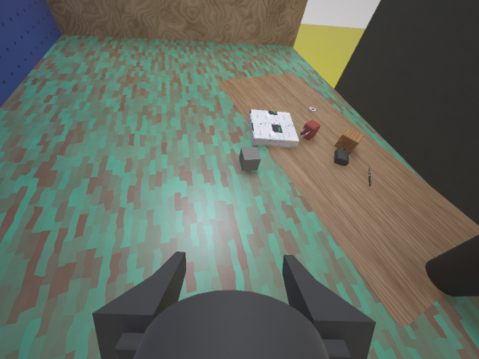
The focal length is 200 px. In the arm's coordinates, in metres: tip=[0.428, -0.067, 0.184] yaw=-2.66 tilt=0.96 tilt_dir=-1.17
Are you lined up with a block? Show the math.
Block: at (248, 158)
Where the gripper would land, going straight down: (219, 298)
Error right in the picture ≈ 0.036 m
Error up in the picture ≈ 0.210 m
Picture right, in the arm's axes = (cos(yaw), sin(yaw)) = (cos(-2.66), sin(-2.66)) = (-0.886, -0.463)
Picture up, in the arm's axes = (-sin(yaw), cos(yaw)) = (0.463, -0.886)
Move = error right * picture right + error up * picture up = 0.036 * (-0.886, -0.463) + 0.210 * (0.463, -0.886) = (0.065, -0.203) m
New position = tip + move = (0.428, -0.067) + (0.065, -0.203) = (0.493, -0.270) m
Distance to move = sqrt(0.065^2 + (-0.203)^2) = 0.213 m
Lined up (within 0.02 m)? 0.213 >= 0.02, so no
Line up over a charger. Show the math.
Charger: at (309, 130)
Where the gripper would land, going straight down: (219, 298)
Error right in the picture ≈ 0.175 m
Error up in the picture ≈ 0.317 m
Picture right, in the arm's axes = (cos(yaw), sin(yaw)) = (cos(-2.66), sin(-2.66)) = (-0.886, -0.463)
Picture up, in the arm's axes = (-sin(yaw), cos(yaw)) = (0.463, -0.886)
Move = error right * picture right + error up * picture up = 0.175 * (-0.886, -0.463) + 0.317 * (0.463, -0.886) = (-0.008, -0.362) m
New position = tip + move = (0.428, -0.067) + (-0.008, -0.362) = (0.420, -0.429) m
Distance to move = sqrt((-0.008)^2 + (-0.362)^2) = 0.362 m
Lined up already (within 0.02 m)? 0.362 >= 0.02, so no
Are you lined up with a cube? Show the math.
Cube: at (348, 140)
Where the gripper would land, going straight down: (219, 298)
Error right in the picture ≈ 0.254 m
Error up in the picture ≈ 0.292 m
Picture right, in the arm's axes = (cos(yaw), sin(yaw)) = (cos(-2.66), sin(-2.66)) = (-0.886, -0.463)
Picture up, in the arm's axes = (-sin(yaw), cos(yaw)) = (0.463, -0.886)
Move = error right * picture right + error up * picture up = 0.254 * (-0.886, -0.463) + 0.292 * (0.463, -0.886) = (-0.090, -0.376) m
New position = tip + move = (0.428, -0.067) + (-0.090, -0.376) = (0.338, -0.443) m
Distance to move = sqrt((-0.090)^2 + (-0.376)^2) = 0.387 m
Lined up (within 0.02 m)? 0.387 >= 0.02, so no
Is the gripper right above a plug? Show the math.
Plug: at (341, 157)
Where the gripper would land, going straight down: (219, 298)
Error right in the picture ≈ 0.233 m
Error up in the picture ≈ 0.253 m
Picture right, in the arm's axes = (cos(yaw), sin(yaw)) = (cos(-2.66), sin(-2.66)) = (-0.886, -0.463)
Picture up, in the arm's axes = (-sin(yaw), cos(yaw)) = (0.463, -0.886)
Move = error right * picture right + error up * picture up = 0.233 * (-0.886, -0.463) + 0.253 * (0.463, -0.886) = (-0.089, -0.332) m
New position = tip + move = (0.428, -0.067) + (-0.089, -0.332) = (0.339, -0.399) m
Distance to move = sqrt((-0.089)^2 + (-0.332)^2) = 0.344 m
Lined up (within 0.02 m)? 0.344 >= 0.02, so no
